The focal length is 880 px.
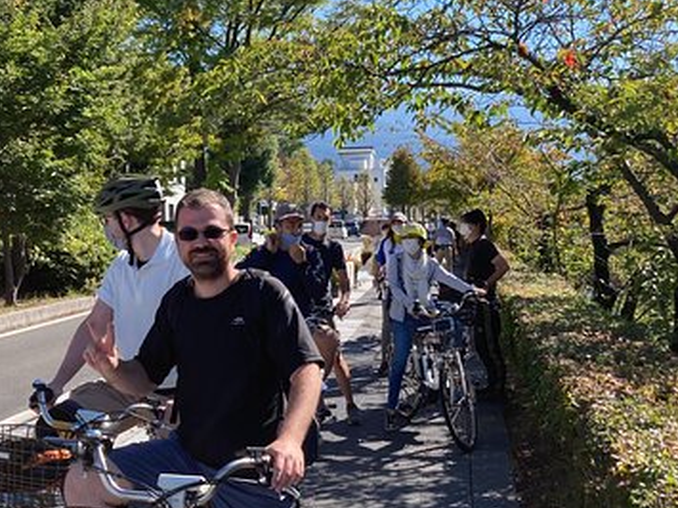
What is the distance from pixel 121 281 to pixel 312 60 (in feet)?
14.2

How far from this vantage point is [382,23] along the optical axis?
682 cm

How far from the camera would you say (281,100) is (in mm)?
8594

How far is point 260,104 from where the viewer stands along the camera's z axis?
8.48 meters

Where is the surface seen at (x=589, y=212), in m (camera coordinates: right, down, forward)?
(3.04, -0.49, 10.76)

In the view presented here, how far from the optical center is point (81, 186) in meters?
18.0

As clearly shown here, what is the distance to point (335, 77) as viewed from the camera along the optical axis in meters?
7.03

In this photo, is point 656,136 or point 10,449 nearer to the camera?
point 10,449

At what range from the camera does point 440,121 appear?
820cm

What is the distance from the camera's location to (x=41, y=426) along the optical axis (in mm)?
2878

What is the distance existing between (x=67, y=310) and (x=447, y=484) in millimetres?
13583

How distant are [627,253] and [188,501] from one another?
7.94 m

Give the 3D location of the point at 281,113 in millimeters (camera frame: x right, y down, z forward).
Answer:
(-624, -1516, 9531)

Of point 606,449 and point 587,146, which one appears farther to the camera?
point 587,146

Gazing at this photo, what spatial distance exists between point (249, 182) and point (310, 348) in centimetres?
5780

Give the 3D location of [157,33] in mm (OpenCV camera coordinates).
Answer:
(-6179, -7488, 29922)

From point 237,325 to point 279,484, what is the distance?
1.80 ft

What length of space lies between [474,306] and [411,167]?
125 ft

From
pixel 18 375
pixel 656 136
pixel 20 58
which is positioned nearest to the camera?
pixel 656 136

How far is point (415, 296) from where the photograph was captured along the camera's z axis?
7.77 metres

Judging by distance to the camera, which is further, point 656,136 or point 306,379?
point 656,136

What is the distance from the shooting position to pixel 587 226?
449 inches

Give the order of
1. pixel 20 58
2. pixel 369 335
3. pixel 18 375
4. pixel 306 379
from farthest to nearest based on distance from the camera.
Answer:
pixel 20 58 > pixel 369 335 > pixel 18 375 > pixel 306 379
